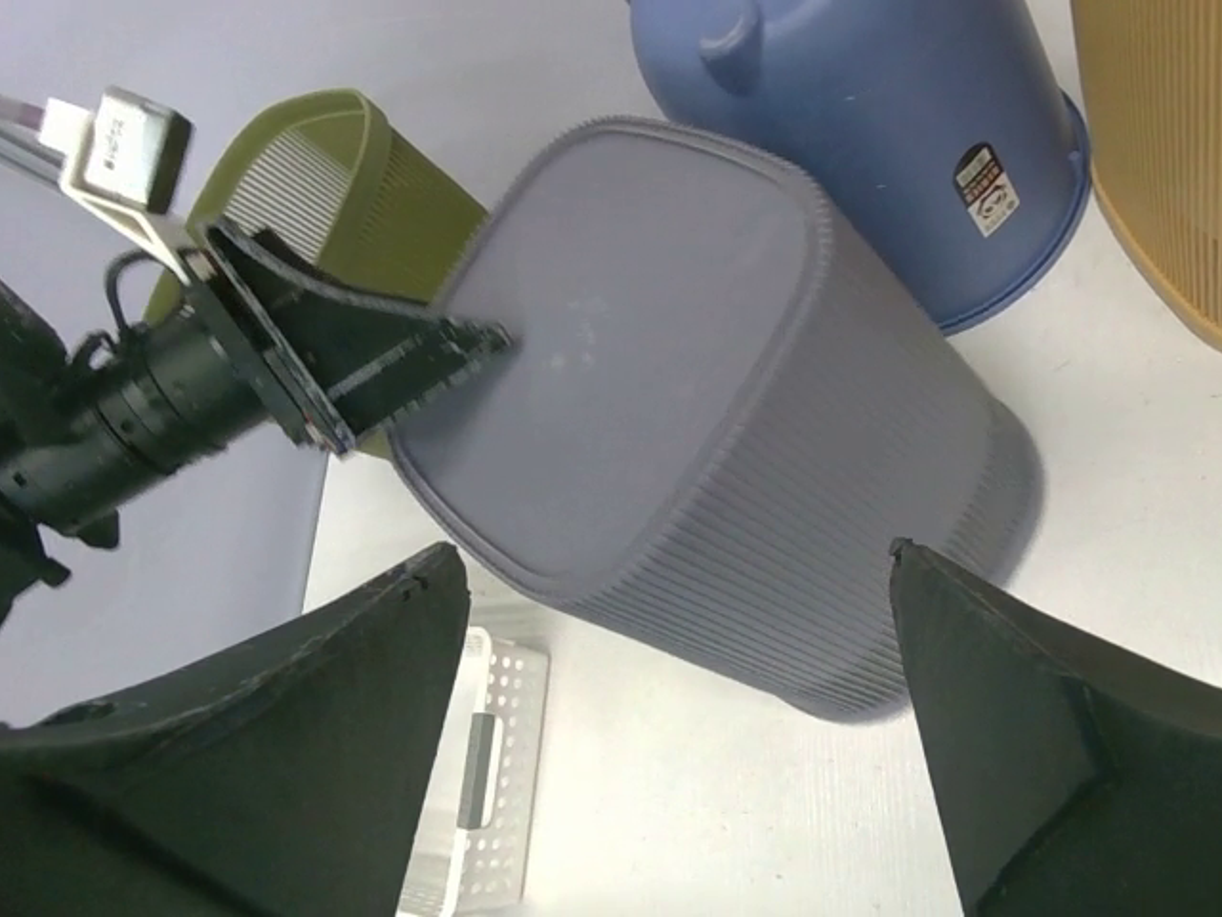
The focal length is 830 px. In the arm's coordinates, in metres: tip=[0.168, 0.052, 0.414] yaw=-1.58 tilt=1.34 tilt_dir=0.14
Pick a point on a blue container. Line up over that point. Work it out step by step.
Blue container: pixel (894, 90)
Where the gripper would land: (1074, 730)
Gap right in the picture ~ 0.000 m
Gap up in the picture ~ 0.296 m
Picture right, in the arm's axes = (cos(yaw), sin(yaw)) = (cos(-1.58), sin(-1.58)) = (-0.009, -1.000)
Picture up, in the arm's axes = (-sin(yaw), cos(yaw)) = (1.000, -0.009)
Move = gap right * picture right + gap up * picture up = 0.000 * (-0.009, -1.000) + 0.296 * (1.000, -0.009) = (0.296, -0.003) m
Goal = tip + move = (0.168, 0.052) + (0.296, -0.003) = (0.464, 0.049) m
Length of the move = sqrt(0.296**2 + (-0.003)**2) = 0.296 m
Already lined up (within 0.02 m)? 0.296 >= 0.02, so no
